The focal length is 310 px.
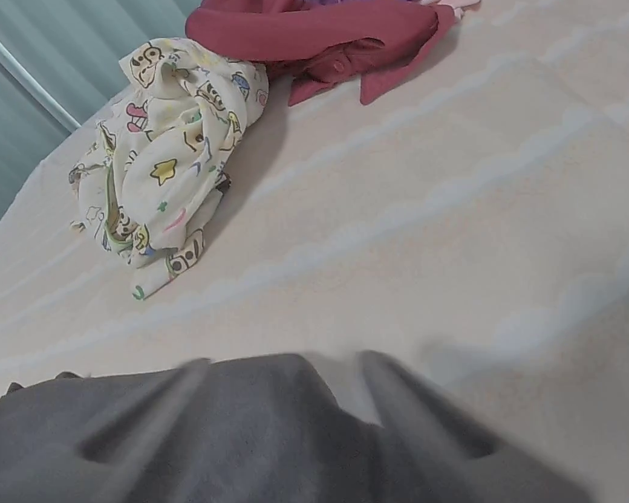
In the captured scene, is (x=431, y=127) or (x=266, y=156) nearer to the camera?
(x=431, y=127)

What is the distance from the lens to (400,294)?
143 millimetres

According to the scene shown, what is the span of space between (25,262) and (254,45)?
56.8cm

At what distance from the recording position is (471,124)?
171 mm

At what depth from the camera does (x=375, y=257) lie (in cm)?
15.9

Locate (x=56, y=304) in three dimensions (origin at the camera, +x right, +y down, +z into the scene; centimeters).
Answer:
(-29.2, 7.2, 29.1)

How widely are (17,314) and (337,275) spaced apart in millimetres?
481

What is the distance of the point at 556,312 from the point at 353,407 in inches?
3.35

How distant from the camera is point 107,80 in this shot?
1180 millimetres

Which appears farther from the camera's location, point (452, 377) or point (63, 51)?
point (63, 51)

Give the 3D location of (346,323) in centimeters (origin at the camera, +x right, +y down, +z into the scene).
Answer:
(1.5, 3.4, 14.7)

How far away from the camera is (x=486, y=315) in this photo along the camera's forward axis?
0.122m

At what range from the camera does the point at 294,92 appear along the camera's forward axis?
28.3cm

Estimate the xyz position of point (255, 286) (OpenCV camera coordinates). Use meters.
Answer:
(-0.034, 0.021, 0.183)

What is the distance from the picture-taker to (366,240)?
0.166m

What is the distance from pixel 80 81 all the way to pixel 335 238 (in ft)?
5.606

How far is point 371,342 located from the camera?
138 millimetres

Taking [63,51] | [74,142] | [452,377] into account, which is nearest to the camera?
[452,377]

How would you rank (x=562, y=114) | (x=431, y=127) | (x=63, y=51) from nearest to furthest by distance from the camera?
(x=562, y=114), (x=431, y=127), (x=63, y=51)

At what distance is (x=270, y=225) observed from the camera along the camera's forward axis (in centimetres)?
20.5

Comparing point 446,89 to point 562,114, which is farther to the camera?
point 446,89

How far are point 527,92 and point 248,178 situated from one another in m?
0.211

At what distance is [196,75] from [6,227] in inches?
44.11
